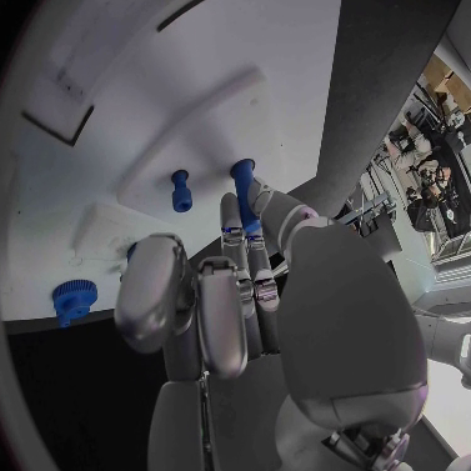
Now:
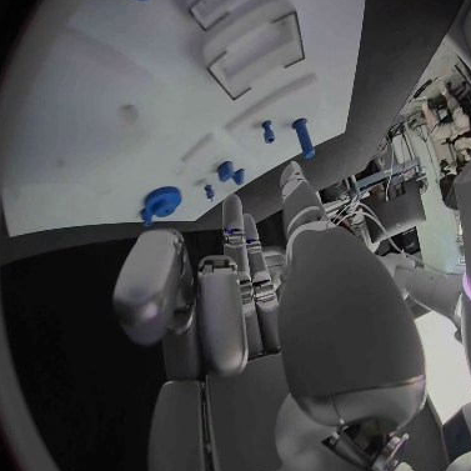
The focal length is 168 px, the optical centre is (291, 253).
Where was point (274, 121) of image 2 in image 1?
[193, 170]
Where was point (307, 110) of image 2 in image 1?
[255, 143]
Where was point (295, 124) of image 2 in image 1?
[234, 169]
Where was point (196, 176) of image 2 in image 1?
[108, 263]
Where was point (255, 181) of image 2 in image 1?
[202, 254]
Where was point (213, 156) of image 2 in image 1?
[112, 239]
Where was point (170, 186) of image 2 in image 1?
[78, 280]
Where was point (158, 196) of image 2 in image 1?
[65, 294]
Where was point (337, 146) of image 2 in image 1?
[307, 195]
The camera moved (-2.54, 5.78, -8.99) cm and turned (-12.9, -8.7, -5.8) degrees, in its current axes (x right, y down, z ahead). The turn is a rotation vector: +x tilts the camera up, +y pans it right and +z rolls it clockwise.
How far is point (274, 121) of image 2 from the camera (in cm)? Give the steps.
In image 1: (193, 170)
Lens distortion: too large to triangulate
Depth ≈ 18.9 cm
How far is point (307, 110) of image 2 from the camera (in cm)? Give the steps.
In image 1: (255, 143)
Lens distortion: too large to triangulate
Depth ≈ 19.2 cm
